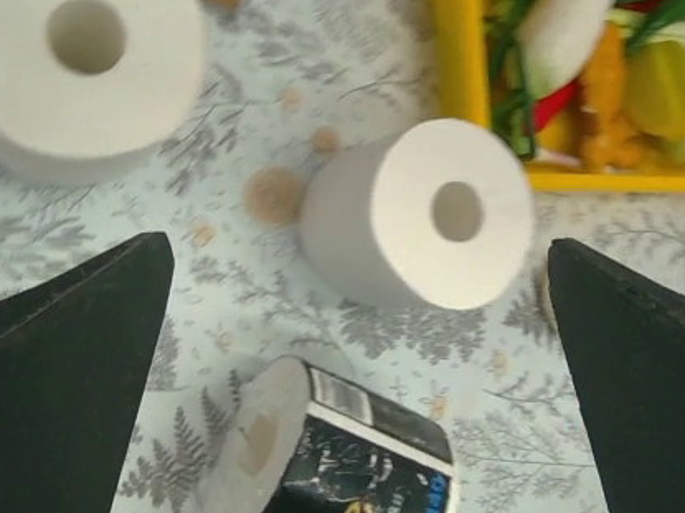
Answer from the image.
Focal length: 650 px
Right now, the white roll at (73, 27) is 8 inches from the gripper tips.
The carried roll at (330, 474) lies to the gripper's left.
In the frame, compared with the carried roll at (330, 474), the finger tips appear higher.
